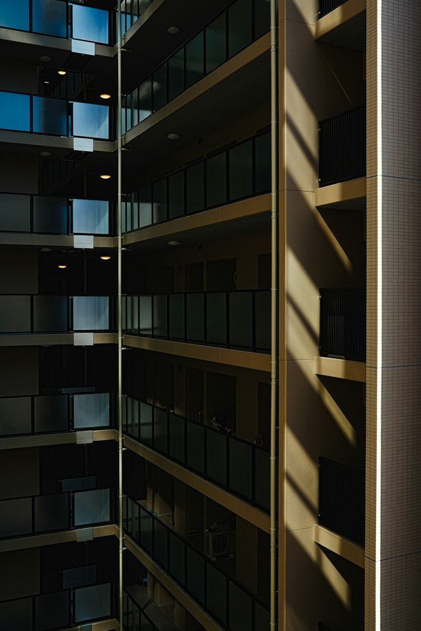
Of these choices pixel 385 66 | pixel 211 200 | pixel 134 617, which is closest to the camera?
pixel 385 66

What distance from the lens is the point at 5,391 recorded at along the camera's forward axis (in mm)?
15767

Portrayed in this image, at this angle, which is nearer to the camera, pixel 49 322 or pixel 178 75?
pixel 178 75

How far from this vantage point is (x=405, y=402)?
758 cm

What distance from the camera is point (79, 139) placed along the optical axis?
15.0m

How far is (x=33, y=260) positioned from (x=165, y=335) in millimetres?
4760

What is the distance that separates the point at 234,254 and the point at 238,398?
3184mm

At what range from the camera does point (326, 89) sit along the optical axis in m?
8.84

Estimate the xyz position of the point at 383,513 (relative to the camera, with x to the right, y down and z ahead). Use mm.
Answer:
(2090, 2397, 7433)

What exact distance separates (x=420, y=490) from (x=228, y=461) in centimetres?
403

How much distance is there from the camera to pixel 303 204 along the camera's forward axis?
28.4 feet

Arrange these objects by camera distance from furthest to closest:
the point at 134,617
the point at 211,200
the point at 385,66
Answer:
1. the point at 134,617
2. the point at 211,200
3. the point at 385,66

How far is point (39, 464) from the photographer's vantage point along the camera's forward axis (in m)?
16.1

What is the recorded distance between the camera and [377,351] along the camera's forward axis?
7.36m

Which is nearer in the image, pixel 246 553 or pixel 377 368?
pixel 377 368

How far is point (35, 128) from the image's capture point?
48.9 feet

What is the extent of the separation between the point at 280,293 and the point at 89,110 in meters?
9.13

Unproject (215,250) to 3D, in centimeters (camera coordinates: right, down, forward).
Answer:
(12, -156, 1452)

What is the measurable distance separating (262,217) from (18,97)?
26.9 ft

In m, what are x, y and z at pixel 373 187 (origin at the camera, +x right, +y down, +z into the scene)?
(1.98, -1.56, 7.39)

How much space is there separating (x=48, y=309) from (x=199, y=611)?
7735 mm

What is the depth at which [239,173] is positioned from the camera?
1026 centimetres
